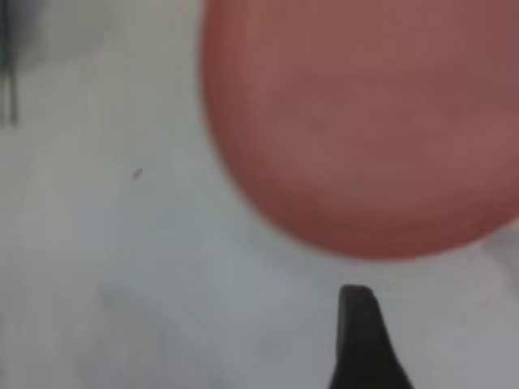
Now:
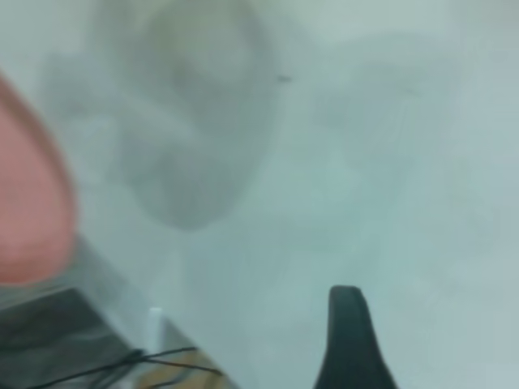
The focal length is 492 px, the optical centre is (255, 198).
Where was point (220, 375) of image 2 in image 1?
out of view
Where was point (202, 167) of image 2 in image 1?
[90, 270]
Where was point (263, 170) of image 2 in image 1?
[143, 255]
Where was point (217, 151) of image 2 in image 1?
[101, 250]
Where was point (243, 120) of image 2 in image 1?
[119, 215]
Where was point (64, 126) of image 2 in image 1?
out of view
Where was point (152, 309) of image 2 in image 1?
out of view
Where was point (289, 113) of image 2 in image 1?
[154, 198]
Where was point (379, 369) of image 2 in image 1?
on the gripper
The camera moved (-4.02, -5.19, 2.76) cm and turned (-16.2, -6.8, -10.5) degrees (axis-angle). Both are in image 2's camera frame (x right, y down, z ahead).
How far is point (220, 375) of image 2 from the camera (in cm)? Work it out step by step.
Match in image 1: out of view, so can't triangulate
Depth ≈ 39.8 cm
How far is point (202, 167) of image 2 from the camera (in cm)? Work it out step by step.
Match in image 1: (90, 270)
Lens distortion: small
Corrected for the turn = (90, 270) rotated by (16.2, 6.8, 10.5) degrees = (155, 105)
Parallax in y = 105 - 167 = -62 px
Pixels from centre = 105 - 198 = -93 px
Depth = (focal length × move down - pixels from centre × move ahead) / parallax = (492 × (-5.19) - (-93) × 2.76) / (-62) = (-2553.48 - (-256.68)) / (-62) = -2296.8 / (-62) = 37.0 cm
